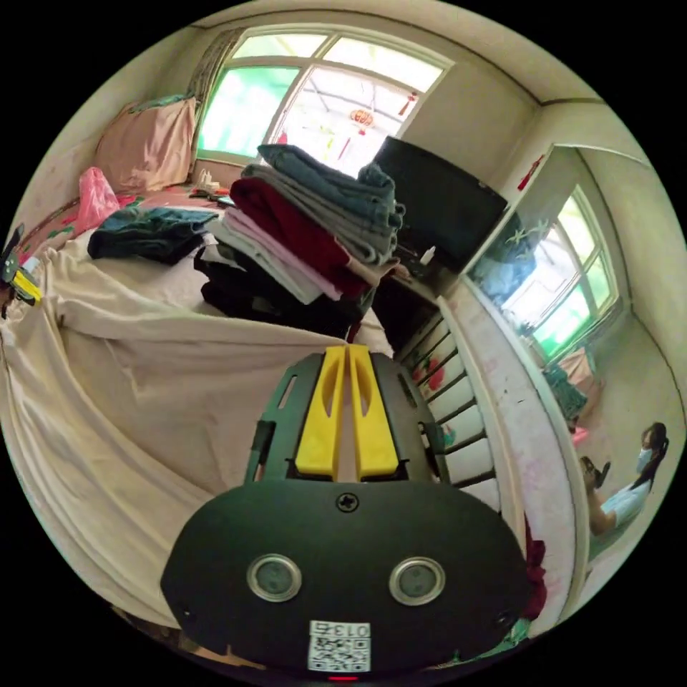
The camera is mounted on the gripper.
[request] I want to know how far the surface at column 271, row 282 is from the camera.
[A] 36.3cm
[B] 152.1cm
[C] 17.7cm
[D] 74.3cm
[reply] A
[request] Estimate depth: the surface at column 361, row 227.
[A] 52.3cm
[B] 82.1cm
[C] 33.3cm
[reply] C
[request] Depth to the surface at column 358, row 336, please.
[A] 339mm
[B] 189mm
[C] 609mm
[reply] C
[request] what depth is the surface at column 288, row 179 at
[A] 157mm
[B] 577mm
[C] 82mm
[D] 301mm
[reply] D
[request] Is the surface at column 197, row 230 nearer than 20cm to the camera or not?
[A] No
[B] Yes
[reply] A
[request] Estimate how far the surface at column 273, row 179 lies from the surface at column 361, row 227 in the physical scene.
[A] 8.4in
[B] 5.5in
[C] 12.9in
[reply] A
